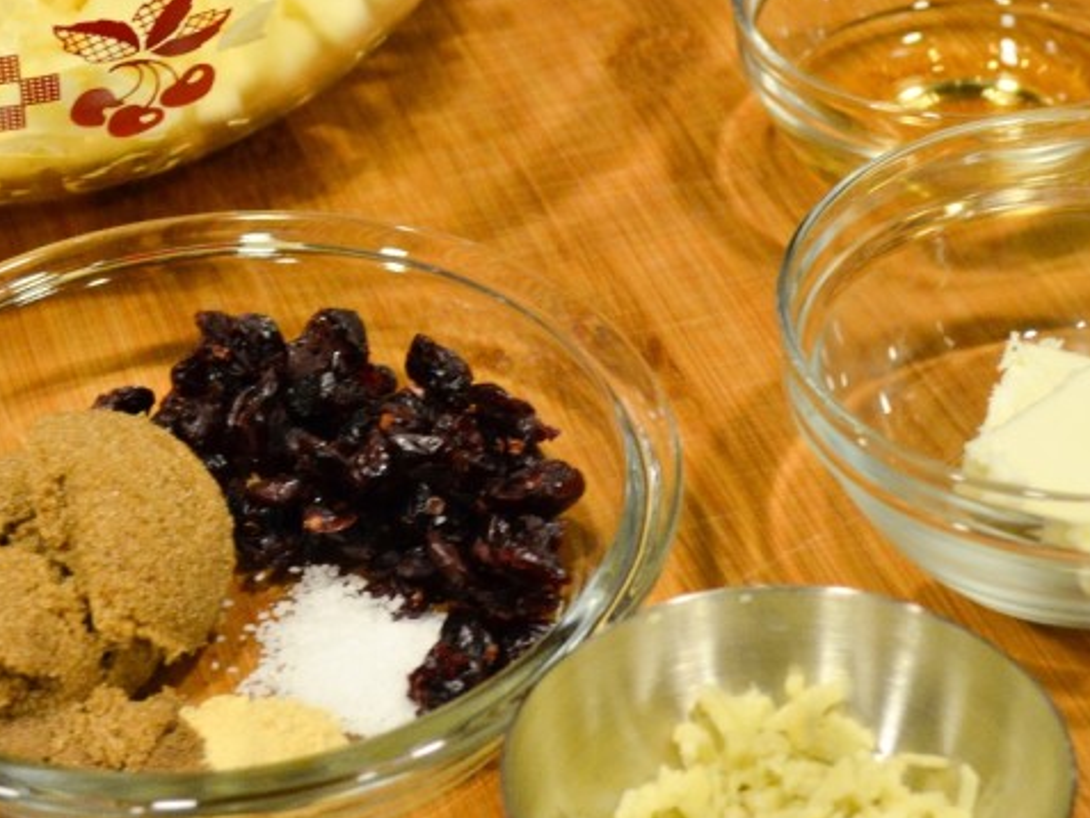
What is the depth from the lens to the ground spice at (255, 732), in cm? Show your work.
Edges: (199, 750), (346, 729)
Actual span across the view: about 2.4 cm
Span in the image = sqrt((346 - 199)^2 + (750 - 729)^2) = 148 px
Focal length: about 3440 px
Depth = focal length * actual span / span in the image = 3440 * 2.4 / 148 = 55.8 cm
